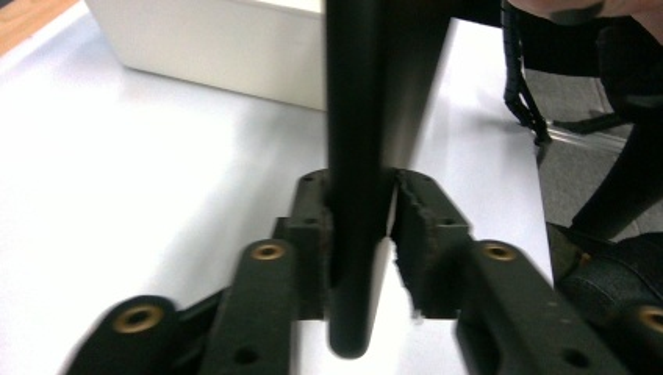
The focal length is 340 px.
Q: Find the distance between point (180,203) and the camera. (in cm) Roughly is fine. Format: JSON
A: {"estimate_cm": 24}
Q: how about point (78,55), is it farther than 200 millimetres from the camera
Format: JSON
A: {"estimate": true}
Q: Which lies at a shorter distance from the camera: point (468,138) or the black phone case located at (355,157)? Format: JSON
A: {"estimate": "black phone case located at (355,157)"}
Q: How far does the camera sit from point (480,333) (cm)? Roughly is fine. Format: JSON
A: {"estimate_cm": 7}
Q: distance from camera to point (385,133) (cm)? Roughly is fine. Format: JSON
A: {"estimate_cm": 8}
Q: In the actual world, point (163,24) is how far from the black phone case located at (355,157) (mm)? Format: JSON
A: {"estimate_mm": 262}
